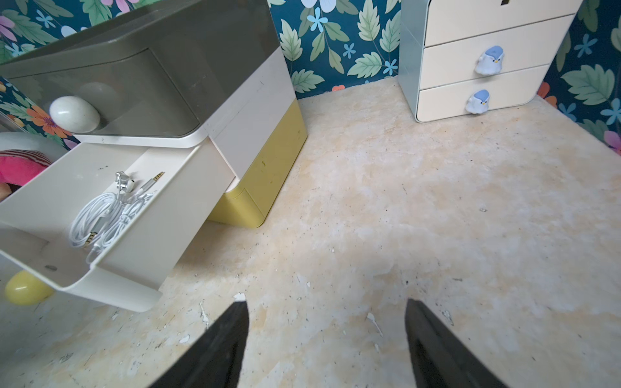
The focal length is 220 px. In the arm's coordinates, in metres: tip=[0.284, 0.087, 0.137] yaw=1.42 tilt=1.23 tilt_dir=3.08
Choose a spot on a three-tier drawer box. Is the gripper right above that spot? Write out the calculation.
Three-tier drawer box: pixel (479, 49)
Where the gripper would land: (357, 360)
Gap right in the image ~ 0.203 m
Gap up in the image ~ 0.295 m
Image right, in the arm's axes = (cos(yaw), sin(yaw)) = (cos(1.42), sin(1.42)) = (0.150, 0.989)
Image up, in the arm's axes = (-sin(yaw), cos(yaw)) = (-0.989, 0.150)
Move = gap right * image right + gap up * image up = 0.203 * (0.150, 0.989) + 0.295 * (-0.989, 0.150) = (-0.261, 0.245) m
Goal = tip + move = (0.284, 0.087) + (-0.261, 0.245) = (0.023, 0.332) m
Distance to move = sqrt((-0.261)**2 + 0.245**2) = 0.358 m
Lined up (within 0.02 m)? 0.358 >= 0.02, so no
